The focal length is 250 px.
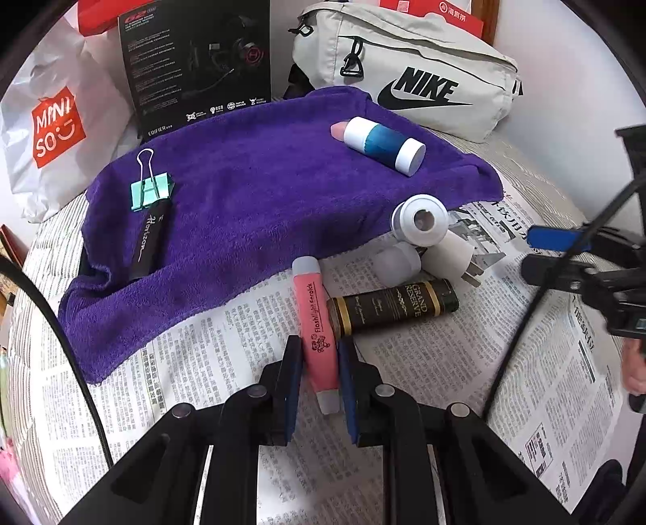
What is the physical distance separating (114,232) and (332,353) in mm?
195

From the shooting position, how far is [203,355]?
0.397 ft

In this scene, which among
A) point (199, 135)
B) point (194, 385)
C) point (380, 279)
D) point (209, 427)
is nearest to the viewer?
point (209, 427)

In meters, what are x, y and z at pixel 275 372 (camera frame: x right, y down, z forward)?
(-0.017, 0.036, 0.092)

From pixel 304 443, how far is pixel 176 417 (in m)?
0.063

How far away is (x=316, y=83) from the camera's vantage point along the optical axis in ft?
0.983

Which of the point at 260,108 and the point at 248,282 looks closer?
the point at 248,282

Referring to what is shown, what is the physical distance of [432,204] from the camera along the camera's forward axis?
119mm

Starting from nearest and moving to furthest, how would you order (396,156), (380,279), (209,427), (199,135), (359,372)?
(209,427) → (359,372) → (380,279) → (396,156) → (199,135)

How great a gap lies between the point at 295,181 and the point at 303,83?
11.57 inches

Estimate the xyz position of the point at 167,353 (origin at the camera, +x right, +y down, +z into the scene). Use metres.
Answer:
(-0.087, 0.042, 0.119)

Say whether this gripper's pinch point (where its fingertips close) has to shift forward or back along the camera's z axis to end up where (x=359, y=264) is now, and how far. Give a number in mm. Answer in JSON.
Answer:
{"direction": "forward", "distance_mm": 27}

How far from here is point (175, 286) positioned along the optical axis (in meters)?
0.110

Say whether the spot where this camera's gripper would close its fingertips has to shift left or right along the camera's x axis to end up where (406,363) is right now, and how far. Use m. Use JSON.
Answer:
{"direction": "right", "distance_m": 0.047}

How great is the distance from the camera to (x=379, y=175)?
8.06 inches

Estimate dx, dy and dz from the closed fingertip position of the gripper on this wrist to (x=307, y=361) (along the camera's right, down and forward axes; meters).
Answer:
(-0.006, 0.004, -0.016)

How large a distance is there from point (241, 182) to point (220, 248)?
0.347 feet

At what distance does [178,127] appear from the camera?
27.5cm

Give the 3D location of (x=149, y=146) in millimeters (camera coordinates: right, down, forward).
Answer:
(-182, -144, 192)

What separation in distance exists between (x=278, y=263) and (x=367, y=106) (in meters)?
0.257

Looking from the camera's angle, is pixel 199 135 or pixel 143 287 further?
pixel 199 135

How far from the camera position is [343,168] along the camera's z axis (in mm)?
208

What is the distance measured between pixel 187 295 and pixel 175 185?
141 millimetres

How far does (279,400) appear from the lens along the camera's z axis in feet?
0.249

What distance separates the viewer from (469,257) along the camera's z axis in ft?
0.444

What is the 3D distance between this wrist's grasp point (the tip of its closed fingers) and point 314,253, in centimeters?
5.3

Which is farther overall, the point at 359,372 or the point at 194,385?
the point at 194,385
